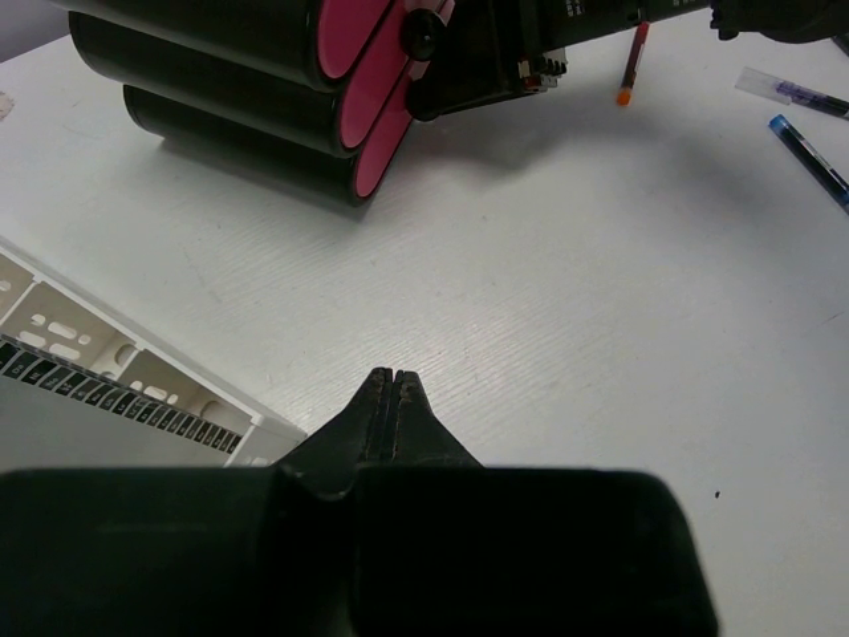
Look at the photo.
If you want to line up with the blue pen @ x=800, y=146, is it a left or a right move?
right
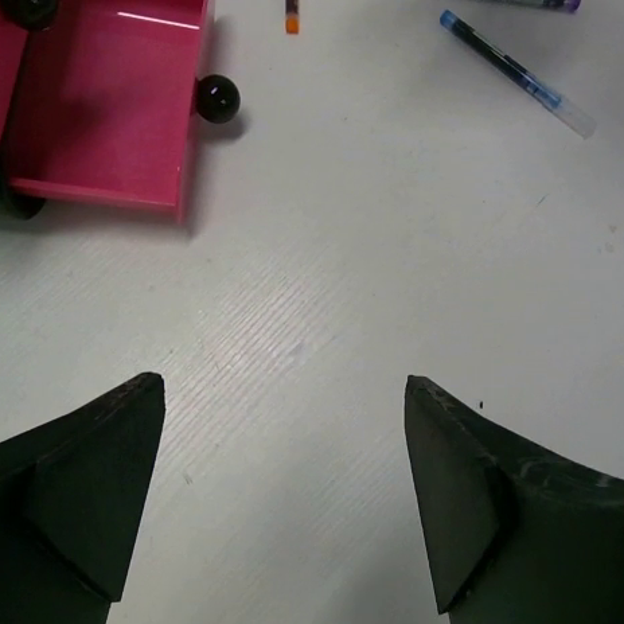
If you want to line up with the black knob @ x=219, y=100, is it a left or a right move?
left
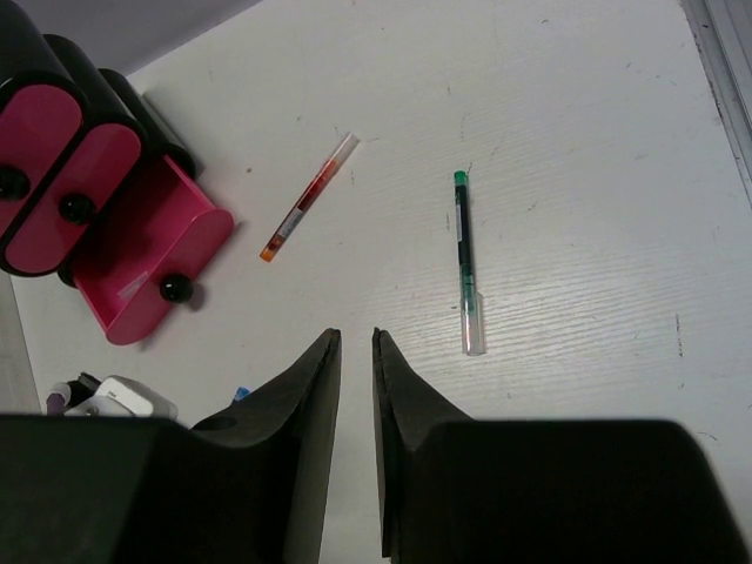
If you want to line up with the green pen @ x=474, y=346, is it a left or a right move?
right
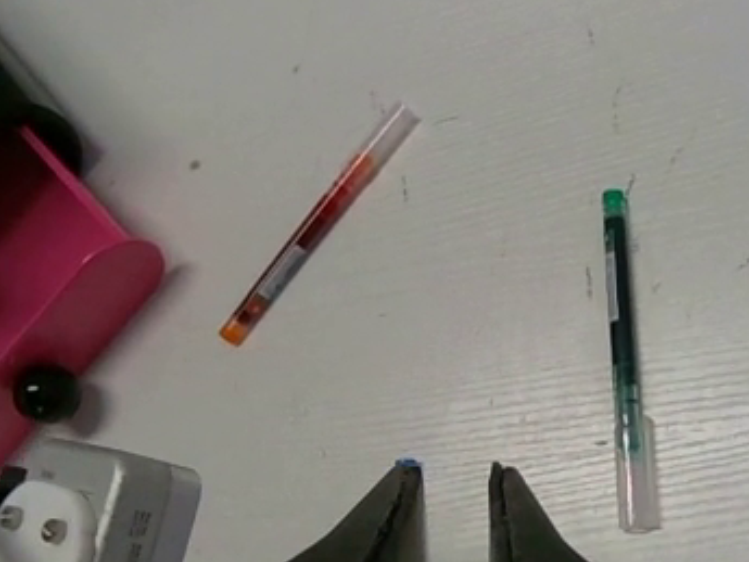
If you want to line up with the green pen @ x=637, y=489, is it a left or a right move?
right
